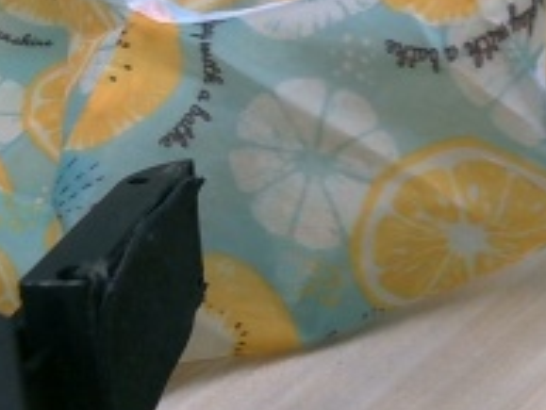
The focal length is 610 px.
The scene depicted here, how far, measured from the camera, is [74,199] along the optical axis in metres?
0.152

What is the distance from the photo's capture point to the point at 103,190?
0.490 ft

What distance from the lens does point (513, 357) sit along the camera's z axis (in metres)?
0.146

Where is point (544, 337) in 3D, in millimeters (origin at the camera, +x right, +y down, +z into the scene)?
(67, 33, 147)

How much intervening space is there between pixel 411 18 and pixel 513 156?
1.48 inches

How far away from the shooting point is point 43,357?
0.070m

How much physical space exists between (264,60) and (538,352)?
0.317ft

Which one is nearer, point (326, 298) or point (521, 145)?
point (521, 145)

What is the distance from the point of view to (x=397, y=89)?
0.434 feet

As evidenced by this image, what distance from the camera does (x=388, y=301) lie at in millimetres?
151

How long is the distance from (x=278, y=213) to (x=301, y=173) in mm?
11

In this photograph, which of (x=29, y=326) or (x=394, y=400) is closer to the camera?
(x=29, y=326)

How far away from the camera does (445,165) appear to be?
0.440ft

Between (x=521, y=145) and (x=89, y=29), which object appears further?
(x=89, y=29)

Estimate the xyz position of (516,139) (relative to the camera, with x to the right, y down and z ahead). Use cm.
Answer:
(5.2, -1.4, 12.5)

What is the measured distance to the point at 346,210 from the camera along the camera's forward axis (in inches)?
5.66

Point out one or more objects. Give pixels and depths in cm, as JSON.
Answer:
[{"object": "bag", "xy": [326, 97], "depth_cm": 14.0}]

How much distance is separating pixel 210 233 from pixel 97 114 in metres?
0.041
